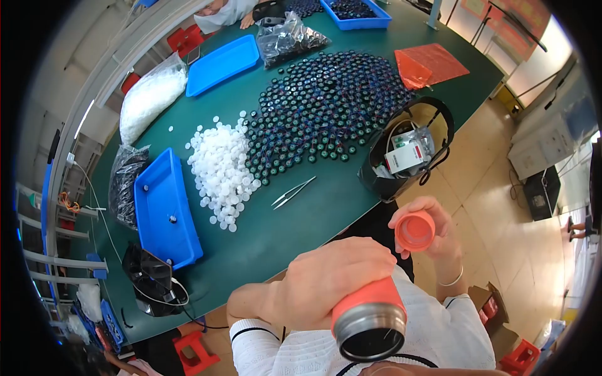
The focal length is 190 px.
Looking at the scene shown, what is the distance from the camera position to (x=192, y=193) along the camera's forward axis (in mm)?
485

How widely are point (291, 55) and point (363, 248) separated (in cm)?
65.6

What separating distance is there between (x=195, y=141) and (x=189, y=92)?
0.806ft

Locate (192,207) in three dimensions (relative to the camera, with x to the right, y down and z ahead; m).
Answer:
(-0.345, 0.064, 0.476)

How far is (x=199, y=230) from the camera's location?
0.458 meters

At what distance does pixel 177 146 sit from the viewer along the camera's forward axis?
1.806 feet

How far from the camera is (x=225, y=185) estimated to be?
0.451 m

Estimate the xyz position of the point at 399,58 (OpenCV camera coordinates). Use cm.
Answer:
(29.1, -42.5, 49.0)

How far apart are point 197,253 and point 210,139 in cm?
32.6

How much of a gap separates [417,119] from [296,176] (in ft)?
1.043

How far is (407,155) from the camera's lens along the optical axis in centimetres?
31.1

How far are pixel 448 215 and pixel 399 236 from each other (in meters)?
0.080

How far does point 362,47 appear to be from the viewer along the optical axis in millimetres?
538

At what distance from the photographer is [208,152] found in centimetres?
48.7

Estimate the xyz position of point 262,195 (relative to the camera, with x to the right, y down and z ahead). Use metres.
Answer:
(-0.121, 0.024, 0.464)

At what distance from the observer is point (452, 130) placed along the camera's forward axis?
285mm

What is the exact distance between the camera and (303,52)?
21.80 inches

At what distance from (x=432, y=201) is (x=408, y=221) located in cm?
4.0
